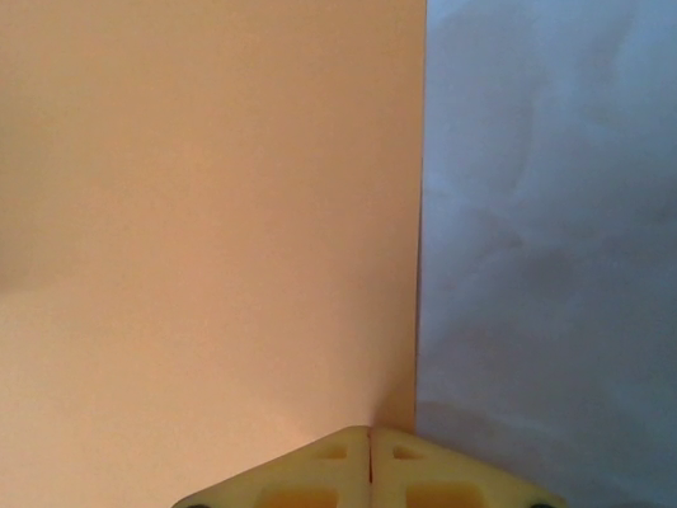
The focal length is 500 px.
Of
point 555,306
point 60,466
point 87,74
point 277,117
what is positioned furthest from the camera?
point 60,466

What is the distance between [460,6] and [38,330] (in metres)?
0.14

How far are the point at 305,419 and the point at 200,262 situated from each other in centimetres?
4.0

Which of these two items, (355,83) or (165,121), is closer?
(355,83)

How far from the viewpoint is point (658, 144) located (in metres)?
0.06

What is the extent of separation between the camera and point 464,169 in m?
0.07

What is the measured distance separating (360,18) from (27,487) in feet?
0.60

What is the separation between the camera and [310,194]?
9.0 centimetres

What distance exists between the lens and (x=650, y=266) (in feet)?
0.20

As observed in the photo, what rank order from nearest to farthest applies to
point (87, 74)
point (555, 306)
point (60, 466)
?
point (555, 306)
point (87, 74)
point (60, 466)

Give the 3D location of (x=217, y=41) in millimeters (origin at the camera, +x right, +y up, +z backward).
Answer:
(-22, 40, -95)

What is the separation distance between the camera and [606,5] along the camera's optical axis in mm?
59

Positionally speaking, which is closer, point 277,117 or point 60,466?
point 277,117

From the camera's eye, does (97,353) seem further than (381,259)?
Yes

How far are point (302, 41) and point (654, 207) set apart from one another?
2.35 inches

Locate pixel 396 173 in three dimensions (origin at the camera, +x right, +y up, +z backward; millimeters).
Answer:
(9, 13, -80)

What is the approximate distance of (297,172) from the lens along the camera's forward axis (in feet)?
0.30

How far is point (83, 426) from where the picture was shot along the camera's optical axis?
0.15 metres

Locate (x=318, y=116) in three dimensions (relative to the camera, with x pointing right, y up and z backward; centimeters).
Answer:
(-0.3, 2.3, -8.6)

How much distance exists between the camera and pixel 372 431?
8.7 centimetres

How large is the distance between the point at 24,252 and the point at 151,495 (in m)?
0.08

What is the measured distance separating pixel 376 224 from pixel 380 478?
39 millimetres

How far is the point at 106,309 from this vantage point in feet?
0.43
